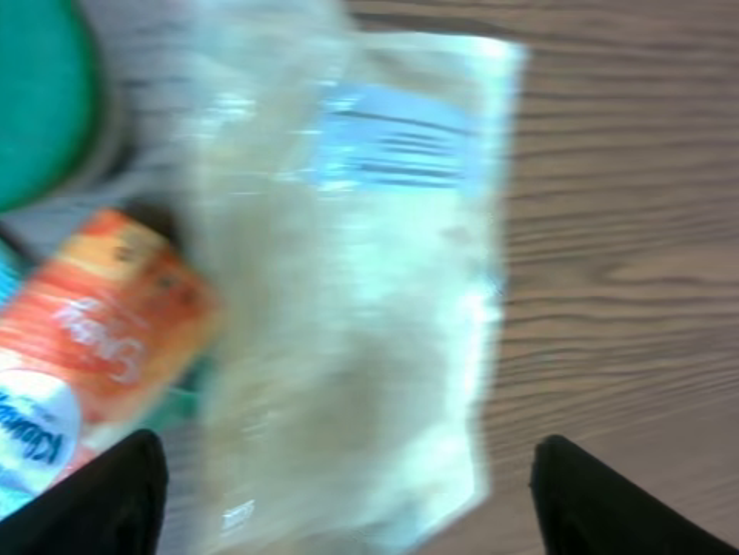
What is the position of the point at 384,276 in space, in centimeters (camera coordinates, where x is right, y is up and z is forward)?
(0.7, 0.0, 22.7)

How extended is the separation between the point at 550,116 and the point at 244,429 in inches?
8.04

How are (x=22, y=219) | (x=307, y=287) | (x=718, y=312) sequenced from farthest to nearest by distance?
(x=718, y=312) > (x=307, y=287) > (x=22, y=219)

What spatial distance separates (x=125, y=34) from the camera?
175mm

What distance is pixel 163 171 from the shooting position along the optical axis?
0.188 metres

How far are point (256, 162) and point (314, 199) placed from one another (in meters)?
0.028

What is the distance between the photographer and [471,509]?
0.903 ft

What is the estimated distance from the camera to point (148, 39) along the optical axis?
0.582 feet

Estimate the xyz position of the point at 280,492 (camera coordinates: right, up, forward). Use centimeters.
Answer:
(-4.2, -10.1, 23.3)

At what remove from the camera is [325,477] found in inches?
9.43

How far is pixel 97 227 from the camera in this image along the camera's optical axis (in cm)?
15.2

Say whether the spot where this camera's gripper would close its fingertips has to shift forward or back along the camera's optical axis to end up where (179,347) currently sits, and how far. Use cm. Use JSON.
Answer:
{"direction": "forward", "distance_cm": 6.3}

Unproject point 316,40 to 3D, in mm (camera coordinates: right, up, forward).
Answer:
(-21, 94, 197)

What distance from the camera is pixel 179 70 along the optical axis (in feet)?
0.600

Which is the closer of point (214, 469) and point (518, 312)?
point (214, 469)

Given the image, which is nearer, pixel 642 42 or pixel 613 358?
pixel 642 42

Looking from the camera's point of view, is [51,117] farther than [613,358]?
No

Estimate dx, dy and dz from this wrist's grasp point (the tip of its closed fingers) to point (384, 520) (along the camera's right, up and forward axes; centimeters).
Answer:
(0.9, -9.0, 16.2)

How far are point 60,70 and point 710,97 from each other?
0.308 m

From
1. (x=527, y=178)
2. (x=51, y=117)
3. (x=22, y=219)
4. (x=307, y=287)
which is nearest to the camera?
(x=51, y=117)

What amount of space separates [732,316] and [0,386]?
37.5cm

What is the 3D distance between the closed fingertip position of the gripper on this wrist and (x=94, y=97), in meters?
0.100

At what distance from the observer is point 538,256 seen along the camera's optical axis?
0.837ft

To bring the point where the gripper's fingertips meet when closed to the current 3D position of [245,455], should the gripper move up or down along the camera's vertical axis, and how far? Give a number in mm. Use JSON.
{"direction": "down", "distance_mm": 45}

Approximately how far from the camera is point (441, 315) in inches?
9.54

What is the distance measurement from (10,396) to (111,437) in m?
0.030

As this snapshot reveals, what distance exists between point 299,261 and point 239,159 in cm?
4.8
